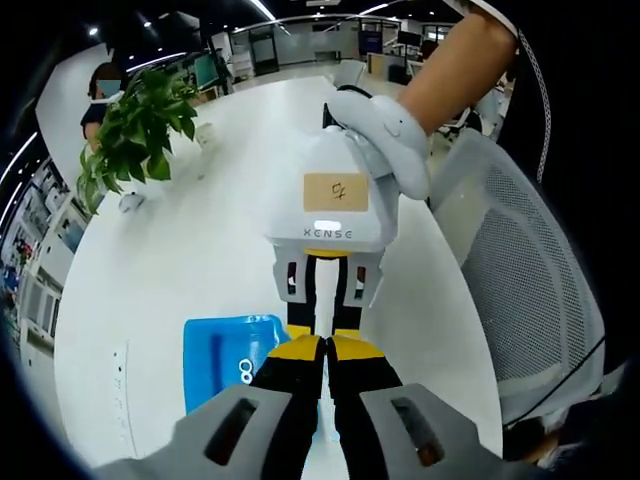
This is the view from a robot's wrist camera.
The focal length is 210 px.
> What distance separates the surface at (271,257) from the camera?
About 0.307m.
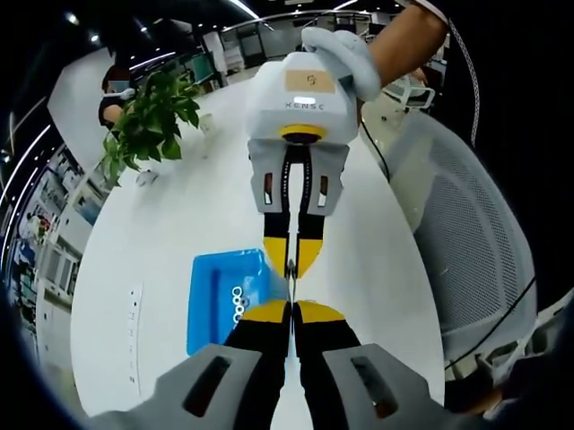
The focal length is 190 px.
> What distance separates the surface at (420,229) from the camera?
About 0.318m.
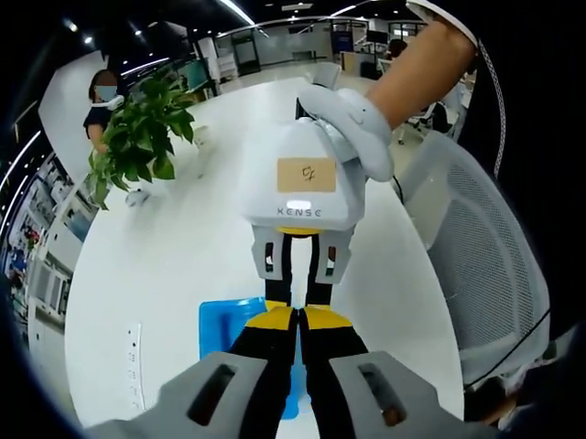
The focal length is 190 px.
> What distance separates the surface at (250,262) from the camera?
About 0.325m.
